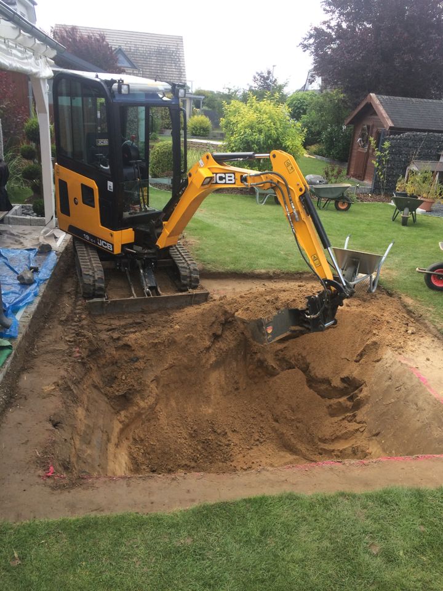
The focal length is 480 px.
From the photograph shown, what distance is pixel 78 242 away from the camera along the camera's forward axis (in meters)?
7.77

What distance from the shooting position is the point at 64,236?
9148 mm

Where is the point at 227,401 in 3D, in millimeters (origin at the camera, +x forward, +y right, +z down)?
(6293, 77, 1385)

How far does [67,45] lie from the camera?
3003 cm

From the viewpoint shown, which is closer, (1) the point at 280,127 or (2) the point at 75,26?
(1) the point at 280,127

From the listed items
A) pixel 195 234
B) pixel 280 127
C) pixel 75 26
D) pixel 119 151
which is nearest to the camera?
pixel 119 151

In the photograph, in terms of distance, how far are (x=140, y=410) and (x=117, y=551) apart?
2.53m

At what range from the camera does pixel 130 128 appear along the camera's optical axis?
7570 millimetres

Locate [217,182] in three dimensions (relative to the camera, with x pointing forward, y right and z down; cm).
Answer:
(658, -5, -155)

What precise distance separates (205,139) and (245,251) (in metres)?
25.5

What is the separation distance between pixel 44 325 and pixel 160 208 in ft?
21.4

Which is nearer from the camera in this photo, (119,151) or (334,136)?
(119,151)

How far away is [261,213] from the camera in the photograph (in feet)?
44.0

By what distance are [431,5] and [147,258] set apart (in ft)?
78.7

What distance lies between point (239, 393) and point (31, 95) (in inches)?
600

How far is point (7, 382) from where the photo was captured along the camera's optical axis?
4.93 metres

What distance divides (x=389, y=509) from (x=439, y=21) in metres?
26.8

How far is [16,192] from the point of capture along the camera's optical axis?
12875 millimetres

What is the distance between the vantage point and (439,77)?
24.4 meters

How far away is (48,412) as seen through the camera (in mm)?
4688

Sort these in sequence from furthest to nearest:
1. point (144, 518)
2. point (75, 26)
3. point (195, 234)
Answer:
point (75, 26) > point (195, 234) > point (144, 518)

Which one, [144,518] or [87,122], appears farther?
[87,122]

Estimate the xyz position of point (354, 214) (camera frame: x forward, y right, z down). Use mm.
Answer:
(14305, 3974, -2413)
